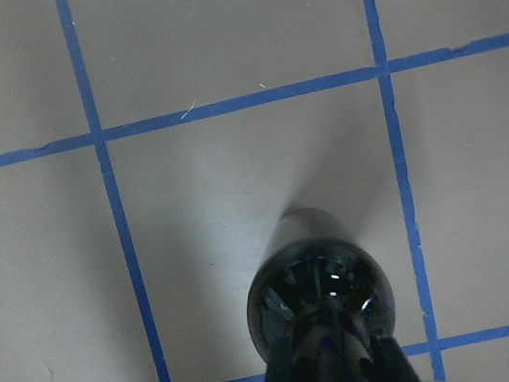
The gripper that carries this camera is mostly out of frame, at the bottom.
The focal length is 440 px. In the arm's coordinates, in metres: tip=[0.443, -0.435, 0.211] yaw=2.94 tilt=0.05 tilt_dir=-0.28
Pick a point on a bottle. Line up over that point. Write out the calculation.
Bottle: pixel (323, 307)
Where the gripper would land: (334, 363)
Error right in the image ~ -0.004 m
Error up in the image ~ 0.009 m
Image right, in the arm's axes = (cos(yaw), sin(yaw)) = (cos(2.94), sin(2.94)) = (-0.980, 0.200)
Image up, in the arm's axes = (-sin(yaw), cos(yaw)) = (-0.200, -0.980)
Move = error right * image right + error up * image up = -0.004 * (-0.980, 0.200) + 0.009 * (-0.200, -0.980) = (0.002, -0.010) m
New position = tip + move = (0.443, -0.435) + (0.002, -0.010) = (0.445, -0.445) m
Distance to move = sqrt(0.002**2 + (-0.010)**2) = 0.010 m
Lined up before the move (within 0.02 m)? 0.010 < 0.02, so yes
